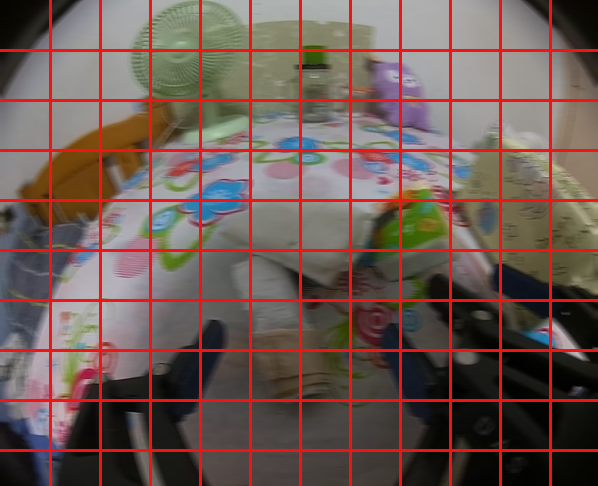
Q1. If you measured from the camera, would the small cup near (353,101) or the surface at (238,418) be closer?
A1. surface at (238,418)

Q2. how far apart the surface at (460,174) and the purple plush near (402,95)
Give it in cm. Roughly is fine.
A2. 28

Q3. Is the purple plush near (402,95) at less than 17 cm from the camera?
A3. no

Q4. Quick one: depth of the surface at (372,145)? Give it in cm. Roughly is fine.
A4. 34

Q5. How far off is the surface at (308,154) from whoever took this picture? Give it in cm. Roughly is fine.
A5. 31

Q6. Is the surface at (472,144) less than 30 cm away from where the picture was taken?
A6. no

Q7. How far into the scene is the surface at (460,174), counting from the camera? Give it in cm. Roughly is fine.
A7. 28

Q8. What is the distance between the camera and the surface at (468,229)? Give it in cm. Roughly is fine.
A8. 19

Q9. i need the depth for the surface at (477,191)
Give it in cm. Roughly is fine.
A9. 17

